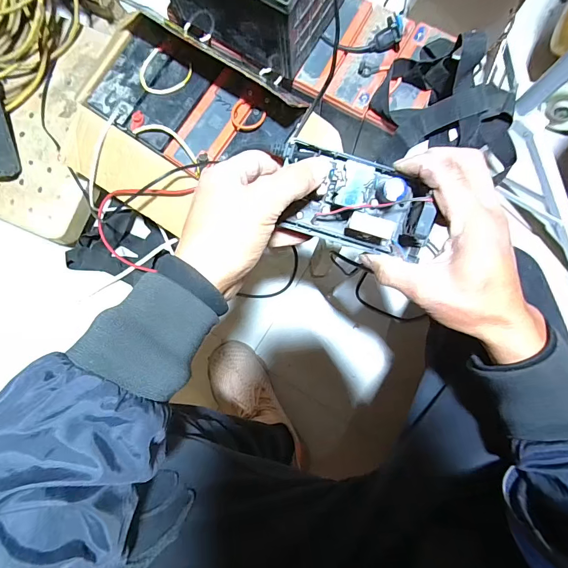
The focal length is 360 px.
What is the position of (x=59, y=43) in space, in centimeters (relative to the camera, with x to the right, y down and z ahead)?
(-43.4, -46.4, 69.3)

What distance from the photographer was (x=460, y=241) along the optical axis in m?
0.260

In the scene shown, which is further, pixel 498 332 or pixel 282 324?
pixel 282 324

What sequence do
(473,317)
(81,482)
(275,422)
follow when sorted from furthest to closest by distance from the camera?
(275,422) → (473,317) → (81,482)

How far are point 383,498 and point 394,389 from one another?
0.345m

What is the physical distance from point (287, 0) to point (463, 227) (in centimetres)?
36.5

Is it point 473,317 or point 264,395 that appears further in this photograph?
point 264,395

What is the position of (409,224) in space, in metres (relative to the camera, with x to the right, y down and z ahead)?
(0.105, -0.050, 0.301)

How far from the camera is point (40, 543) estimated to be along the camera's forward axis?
0.613ft

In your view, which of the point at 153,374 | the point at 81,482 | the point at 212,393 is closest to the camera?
the point at 81,482

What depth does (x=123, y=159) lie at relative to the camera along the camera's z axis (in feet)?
1.872

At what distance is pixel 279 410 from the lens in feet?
2.120

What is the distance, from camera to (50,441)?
0.621 feet

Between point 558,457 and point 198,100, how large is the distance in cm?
61.5

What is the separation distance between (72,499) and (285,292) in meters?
0.547

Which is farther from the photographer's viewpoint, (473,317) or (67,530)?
(473,317)

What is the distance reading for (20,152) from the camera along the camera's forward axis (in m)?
0.678

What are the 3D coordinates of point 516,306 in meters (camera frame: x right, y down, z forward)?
(0.176, 0.017, 0.271)

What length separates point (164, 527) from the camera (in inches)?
10.59

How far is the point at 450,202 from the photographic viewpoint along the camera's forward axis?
0.848 feet

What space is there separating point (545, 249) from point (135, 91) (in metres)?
0.794

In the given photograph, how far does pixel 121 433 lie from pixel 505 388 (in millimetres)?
291

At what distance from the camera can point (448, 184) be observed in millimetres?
257
